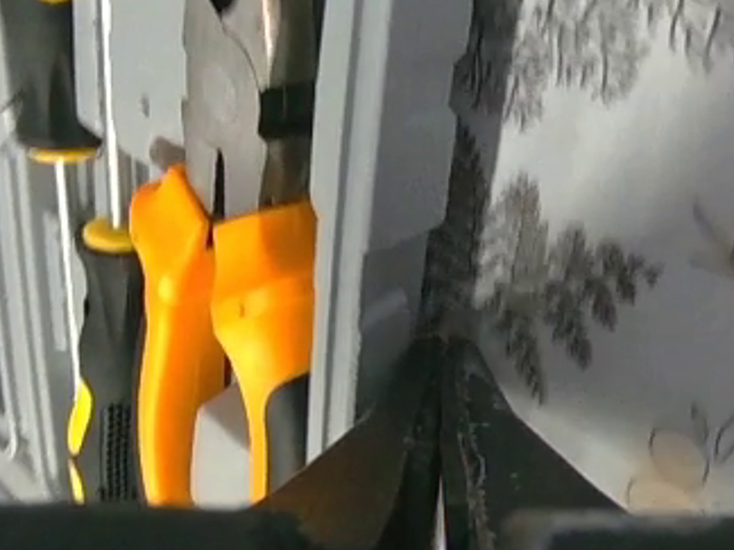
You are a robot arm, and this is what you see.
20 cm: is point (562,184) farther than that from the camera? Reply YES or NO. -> NO
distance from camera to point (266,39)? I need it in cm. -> 13.3 cm
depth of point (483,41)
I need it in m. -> 0.130 m
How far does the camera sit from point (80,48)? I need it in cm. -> 17.9 cm
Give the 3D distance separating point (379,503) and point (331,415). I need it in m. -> 0.061 m
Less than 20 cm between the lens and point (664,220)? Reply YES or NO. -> YES
